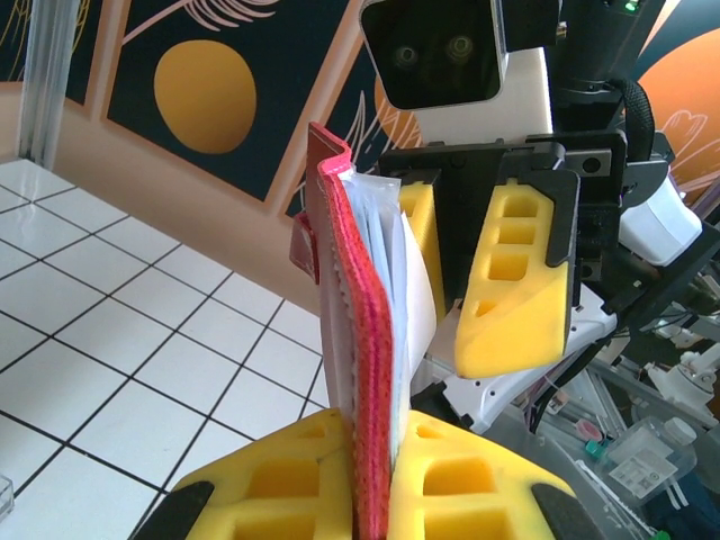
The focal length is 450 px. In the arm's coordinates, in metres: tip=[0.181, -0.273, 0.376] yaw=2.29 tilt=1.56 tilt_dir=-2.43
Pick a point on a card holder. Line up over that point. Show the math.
Card holder: at (372, 360)
Where the gripper would land: below the picture
Error right in the picture ≈ -0.013 m
Error up in the picture ≈ -0.015 m (as if seen from straight overhead; perspective puts the point's pixel above the landing spot)
Picture right, in the arm's axes = (cos(yaw), sin(yaw)) = (cos(2.29), sin(2.29)) = (-0.659, 0.752)
Picture up, in the arm's axes = (-sin(yaw), cos(yaw)) = (-0.752, -0.659)
Move = error right * picture right + error up * picture up = -0.013 * (-0.659, 0.752) + (-0.015) * (-0.752, -0.659) = (0.020, 0.000) m
New position = tip + move = (0.181, -0.273) + (0.020, 0.000) = (0.201, -0.273) m
Distance to move = sqrt(0.020^2 + 0.000^2) = 0.02000 m
Lined up before moving (within 0.02 m)? 0.02000 >= 0.02, so no
